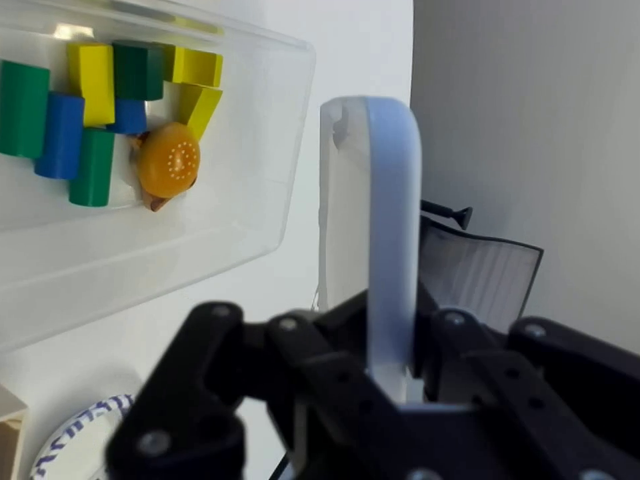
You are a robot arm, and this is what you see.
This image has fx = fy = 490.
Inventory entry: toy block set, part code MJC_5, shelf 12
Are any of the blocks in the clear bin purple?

No, none of the blocks in the bin are purple.

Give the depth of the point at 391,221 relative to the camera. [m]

About 0.13 metres

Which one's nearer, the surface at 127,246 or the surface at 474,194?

The surface at 127,246

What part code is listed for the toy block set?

MJC_5

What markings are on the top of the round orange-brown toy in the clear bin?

It has a cluster of small pale dots on top.

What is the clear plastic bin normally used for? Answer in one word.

Storage

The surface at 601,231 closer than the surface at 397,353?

No

